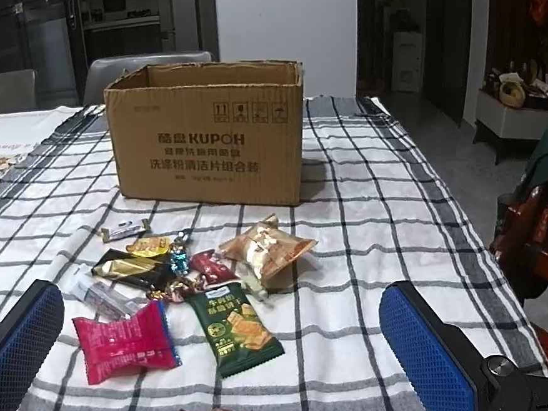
Which of the green biscuit packet at [235, 328] and the black-and-white checked tablecloth at [373, 238] is at the greater distance from the camera?
Answer: black-and-white checked tablecloth
How far apart, point to point, are the open brown cardboard box at [210, 144] and the black-and-gold bar wrapper at [132, 269] in inches? Just the number.
Answer: 6.7
What's the open brown cardboard box at [210, 144]'s width in inches? Just the number.
Answer: 9.2
Which is the far one, the puffy orange-gold snack bag at [267, 247] or the pink foil snack packet at [126, 341]?
Answer: puffy orange-gold snack bag
please estimate depth for the open brown cardboard box at [210, 144]
Measure in inches. Just the number.
Answer: 17.6
